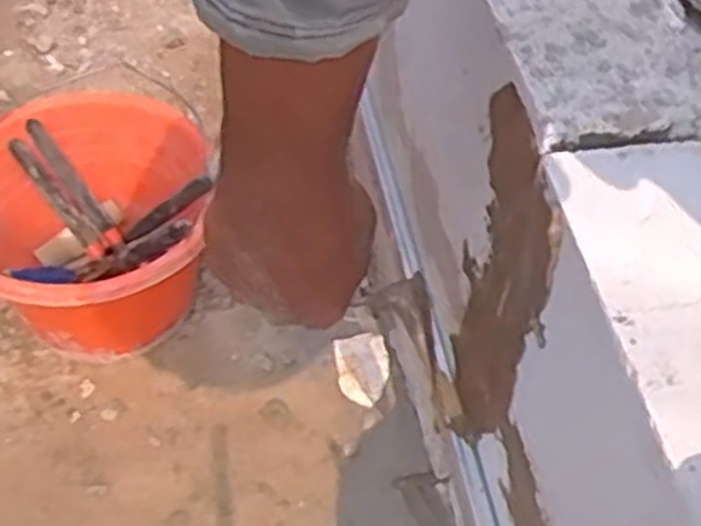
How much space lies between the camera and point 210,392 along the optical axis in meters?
0.81

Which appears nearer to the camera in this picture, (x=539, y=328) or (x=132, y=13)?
(x=539, y=328)

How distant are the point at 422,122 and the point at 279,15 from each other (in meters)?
0.34

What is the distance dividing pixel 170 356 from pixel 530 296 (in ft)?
1.42

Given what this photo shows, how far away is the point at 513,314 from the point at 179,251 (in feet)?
0.98

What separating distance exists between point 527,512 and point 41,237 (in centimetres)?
53.8

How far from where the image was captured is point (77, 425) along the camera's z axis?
0.79 metres

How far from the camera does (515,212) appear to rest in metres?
0.50

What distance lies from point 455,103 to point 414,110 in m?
0.08

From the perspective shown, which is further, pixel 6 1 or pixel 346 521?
pixel 6 1

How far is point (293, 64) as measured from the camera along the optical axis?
0.34 m

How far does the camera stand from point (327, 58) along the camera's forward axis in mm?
339

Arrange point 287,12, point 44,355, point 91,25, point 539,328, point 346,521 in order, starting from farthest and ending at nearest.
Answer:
point 91,25 > point 44,355 > point 346,521 > point 539,328 > point 287,12

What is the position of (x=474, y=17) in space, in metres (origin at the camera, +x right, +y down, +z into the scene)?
(0.073, -0.144, 0.539)

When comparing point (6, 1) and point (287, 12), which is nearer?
point (287, 12)

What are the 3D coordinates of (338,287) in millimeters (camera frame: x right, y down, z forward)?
(-6, 12, 454)

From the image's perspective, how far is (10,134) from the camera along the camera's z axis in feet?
2.65

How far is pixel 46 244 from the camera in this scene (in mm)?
862

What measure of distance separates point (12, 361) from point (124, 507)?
6.97 inches

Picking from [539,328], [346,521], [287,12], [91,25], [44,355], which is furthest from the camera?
[91,25]

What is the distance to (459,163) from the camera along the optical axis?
1.975 ft

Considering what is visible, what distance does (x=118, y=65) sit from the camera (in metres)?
1.05

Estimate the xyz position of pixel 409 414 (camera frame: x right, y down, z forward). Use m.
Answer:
(0.051, 0.131, 0.798)
